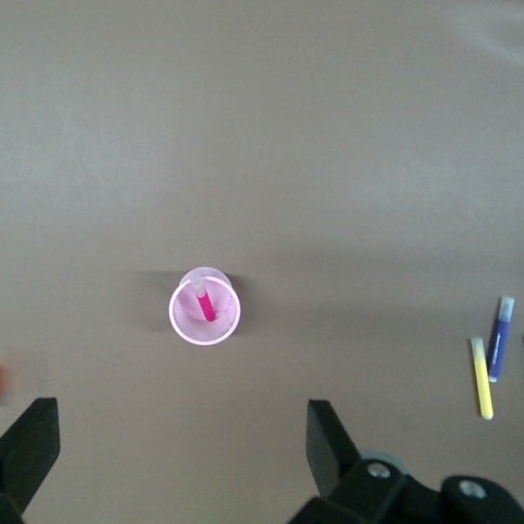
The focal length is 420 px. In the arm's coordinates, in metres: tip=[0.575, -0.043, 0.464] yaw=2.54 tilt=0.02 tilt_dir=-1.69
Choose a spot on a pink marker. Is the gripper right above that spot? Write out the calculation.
Pink marker: at (198, 281)
Going straight down, the gripper lands at: (205, 294)
Gap right in the image: about -0.007 m
Gap up in the image: about 0.019 m
Image right, in the arm's axes = (cos(yaw), sin(yaw)) = (cos(2.54), sin(2.54)) = (-0.824, 0.566)
Image up, in the arm's axes = (-sin(yaw), cos(yaw)) = (-0.566, -0.824)
Move = gap right * image right + gap up * image up = -0.007 * (-0.824, 0.566) + 0.019 * (-0.566, -0.824) = (-0.005, -0.020) m
Goal = tip + move = (0.575, -0.043) + (-0.005, -0.020) = (0.570, -0.063) m
Distance to move = sqrt((-0.005)^2 + (-0.020)^2) = 0.021 m
Lined up (within 0.02 m)? 0.021 >= 0.02, so no
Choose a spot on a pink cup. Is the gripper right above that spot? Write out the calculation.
Pink cup: at (188, 321)
Going straight down, the gripper lands at: (205, 294)
Gap right in the image: about -0.025 m
Gap up in the image: about -0.044 m
Image right, in the arm's axes = (cos(yaw), sin(yaw)) = (cos(2.54), sin(2.54)) = (-0.824, 0.566)
Image up, in the arm's axes = (-sin(yaw), cos(yaw)) = (-0.566, -0.824)
Move = gap right * image right + gap up * image up = -0.025 * (-0.824, 0.566) + (-0.044) * (-0.566, -0.824) = (0.046, 0.022) m
Goal = tip + move = (0.575, -0.043) + (0.046, 0.022) = (0.621, -0.021) m
Distance to move = sqrt(0.046^2 + 0.022^2) = 0.051 m
Lined up (within 0.02 m)? 0.051 >= 0.02, so no
